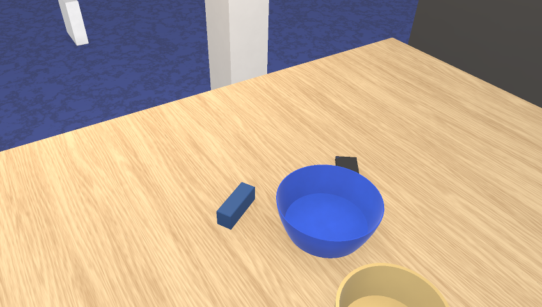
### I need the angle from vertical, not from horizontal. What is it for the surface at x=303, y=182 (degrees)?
17°

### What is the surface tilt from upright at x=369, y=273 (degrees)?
3°

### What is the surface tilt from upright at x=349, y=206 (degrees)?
90°

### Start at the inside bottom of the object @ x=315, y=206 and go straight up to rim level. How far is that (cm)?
4.0 centimetres

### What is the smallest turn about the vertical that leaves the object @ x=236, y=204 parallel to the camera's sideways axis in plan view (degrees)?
63°

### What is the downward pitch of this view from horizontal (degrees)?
38°

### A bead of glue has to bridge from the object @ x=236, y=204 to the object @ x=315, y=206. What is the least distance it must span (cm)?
4.0 centimetres

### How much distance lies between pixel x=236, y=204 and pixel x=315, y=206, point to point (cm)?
10.3 centimetres

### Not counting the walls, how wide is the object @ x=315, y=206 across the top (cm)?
12.5 centimetres

